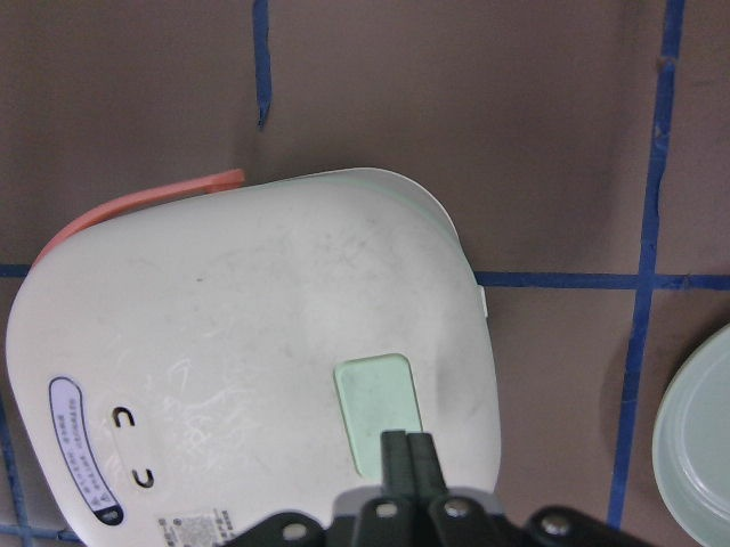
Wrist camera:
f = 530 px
The range from the camera to the point at [574, 212] is 330mm.
The image puts the point at [443, 199] at a depth of 339mm.
The point at [666, 45] lies at roughly 300mm from the camera.
The actual distance between the point at [666, 45] and the point at [574, 212] is close to 106mm.
Measured from the camera, the point at [61, 202] is 375mm away.
The camera sees the point at [623, 181] at a depth of 322mm.
The estimated distance from the point at [443, 199] to the point at [254, 316] is 194mm.
